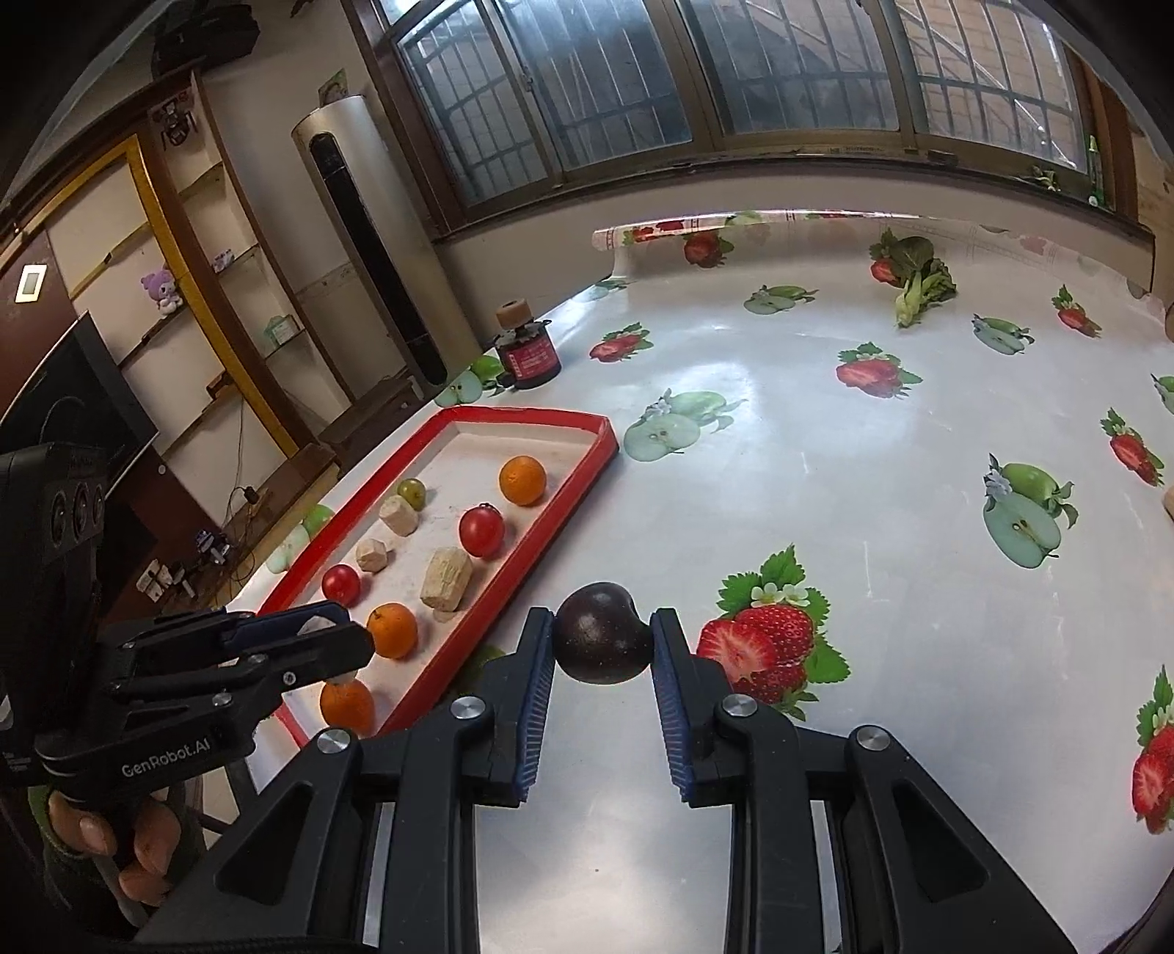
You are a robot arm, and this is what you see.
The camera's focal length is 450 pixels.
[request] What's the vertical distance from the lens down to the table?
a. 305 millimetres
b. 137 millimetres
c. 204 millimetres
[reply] c
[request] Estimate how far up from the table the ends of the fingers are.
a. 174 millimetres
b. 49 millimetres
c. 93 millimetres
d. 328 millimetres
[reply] c
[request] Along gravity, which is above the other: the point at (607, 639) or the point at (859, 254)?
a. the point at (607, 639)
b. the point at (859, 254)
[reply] a
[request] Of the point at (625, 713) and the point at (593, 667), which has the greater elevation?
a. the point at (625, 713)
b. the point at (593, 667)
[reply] b
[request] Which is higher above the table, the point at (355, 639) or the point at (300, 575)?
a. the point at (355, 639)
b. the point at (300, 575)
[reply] a
